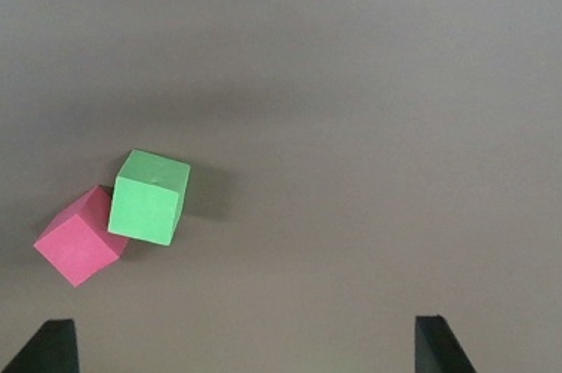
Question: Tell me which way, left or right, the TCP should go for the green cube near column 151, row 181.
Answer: left

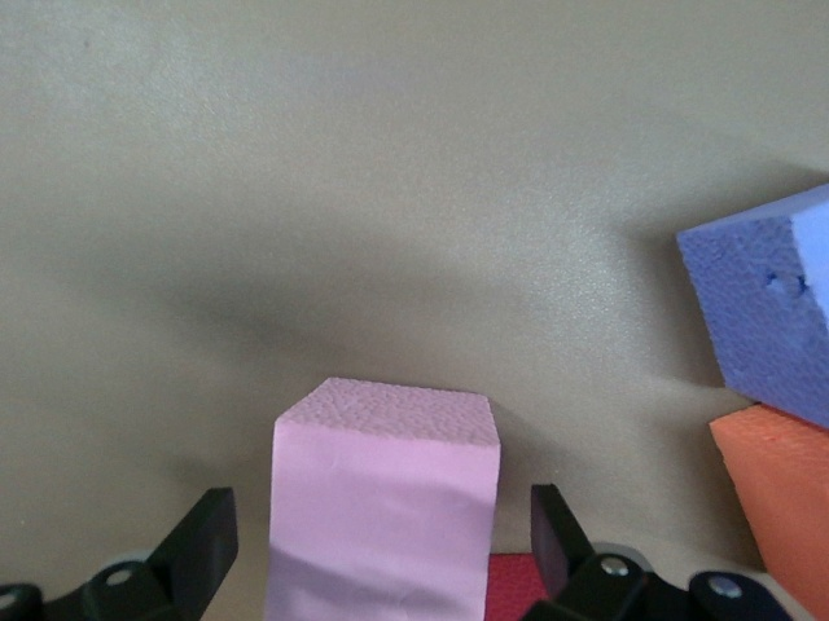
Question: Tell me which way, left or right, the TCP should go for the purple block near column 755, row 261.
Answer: right

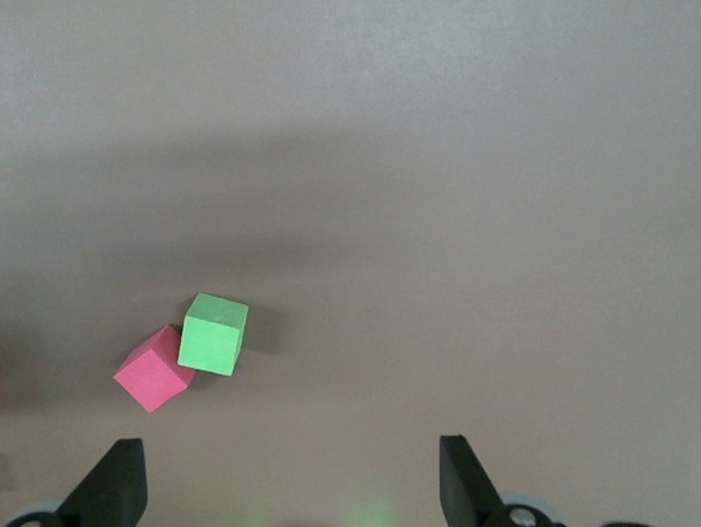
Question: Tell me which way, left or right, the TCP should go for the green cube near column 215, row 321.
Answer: left

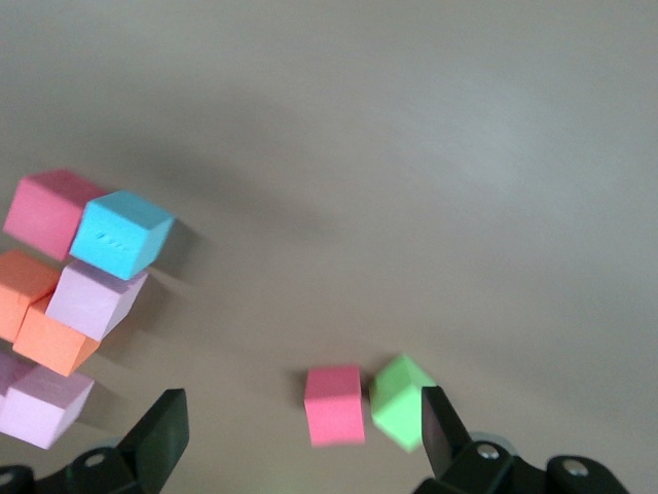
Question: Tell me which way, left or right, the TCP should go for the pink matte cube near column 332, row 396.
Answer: right

